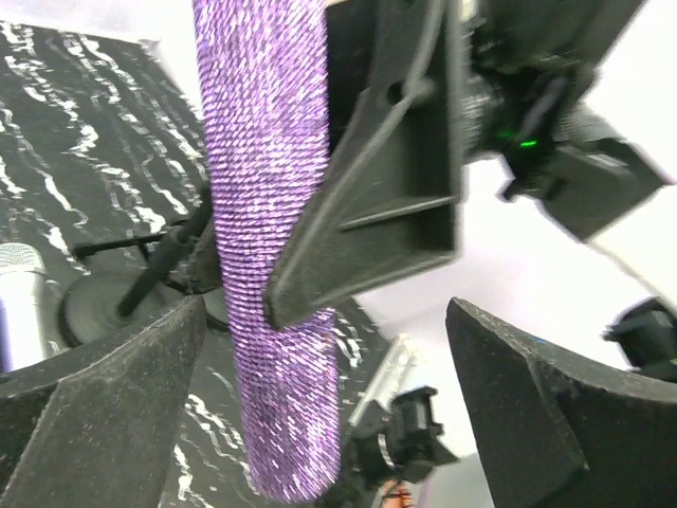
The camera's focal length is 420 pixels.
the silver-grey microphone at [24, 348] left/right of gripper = left
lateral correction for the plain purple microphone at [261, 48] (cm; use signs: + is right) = -2
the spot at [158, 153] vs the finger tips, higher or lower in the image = higher
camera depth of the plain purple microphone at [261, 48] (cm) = 12
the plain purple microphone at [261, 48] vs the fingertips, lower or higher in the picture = higher
